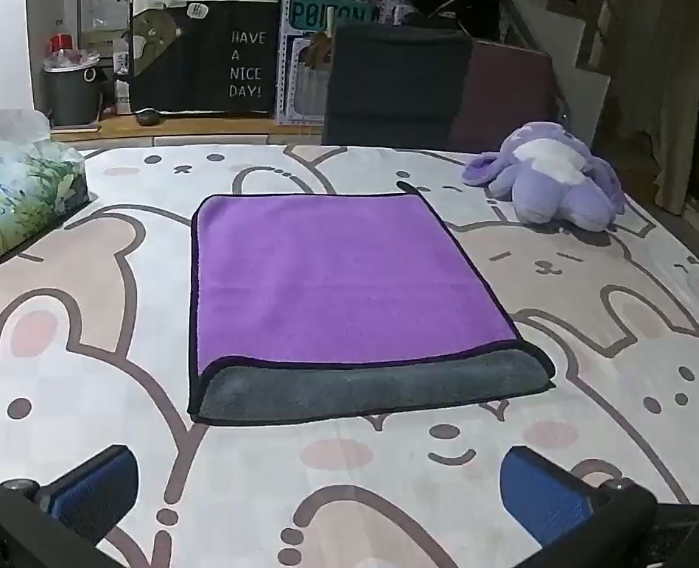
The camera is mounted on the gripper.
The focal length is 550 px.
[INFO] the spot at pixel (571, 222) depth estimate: 73.1 centimeters.
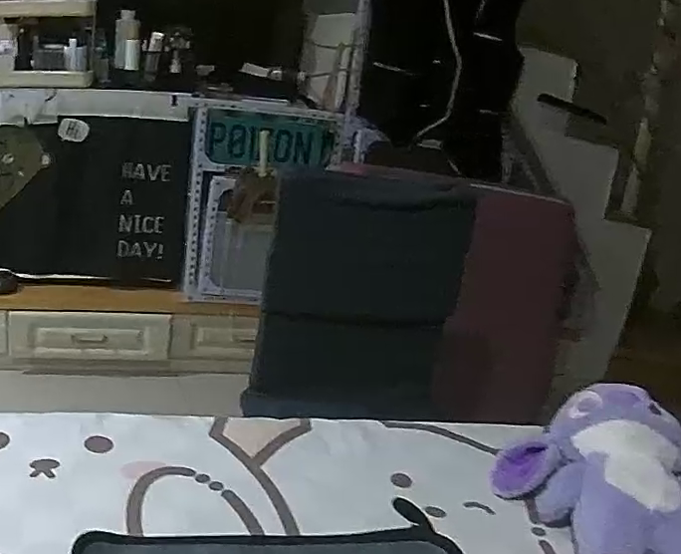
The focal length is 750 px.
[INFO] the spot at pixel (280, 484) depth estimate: 58.9 centimeters.
